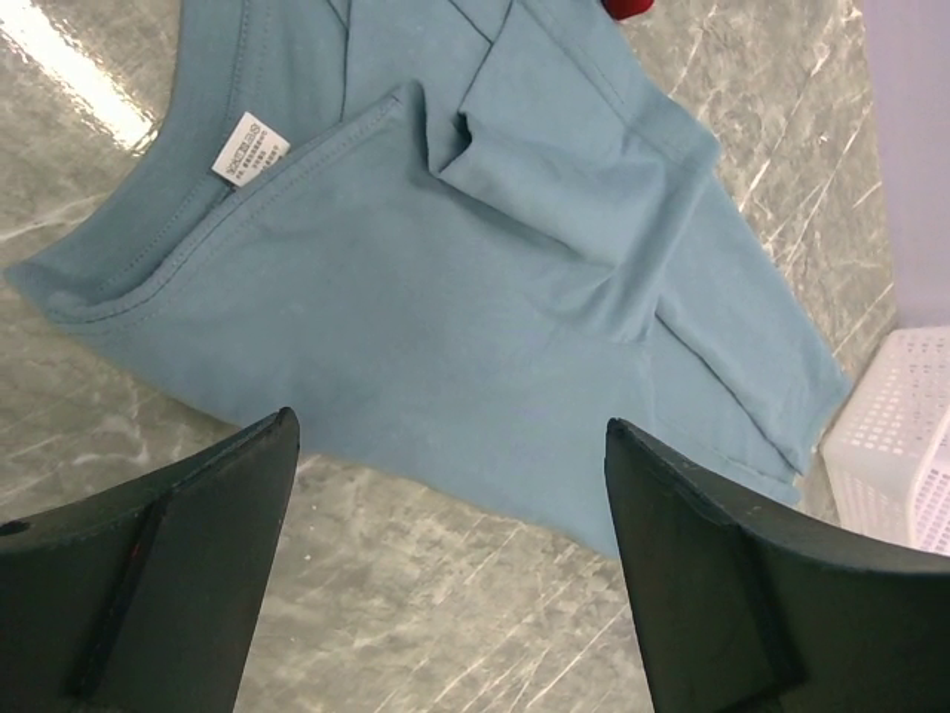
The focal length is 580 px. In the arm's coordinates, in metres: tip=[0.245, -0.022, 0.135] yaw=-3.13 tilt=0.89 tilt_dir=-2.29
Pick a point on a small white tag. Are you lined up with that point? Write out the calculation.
Small white tag: pixel (247, 149)
Where the gripper would land, going straight down: (272, 340)
Error right in the image ≈ -0.005 m
Error up in the image ≈ 0.074 m
Image right, in the arm's axes = (cos(yaw), sin(yaw)) = (cos(-3.13), sin(-3.13)) = (-1.000, -0.012)
Image up, in the arm's axes = (-sin(yaw), cos(yaw)) = (0.012, -1.000)
Move = error right × image right + error up × image up = -0.005 × (-1.000, -0.012) + 0.074 × (0.012, -1.000) = (0.006, -0.074) m
Target = tip + move = (0.245, -0.022) + (0.006, -0.074) = (0.251, -0.096) m
Distance to move = √(0.006² + (-0.074)²) = 0.074 m
Lined up (within 0.02 m)? 0.074 ≥ 0.02, so no
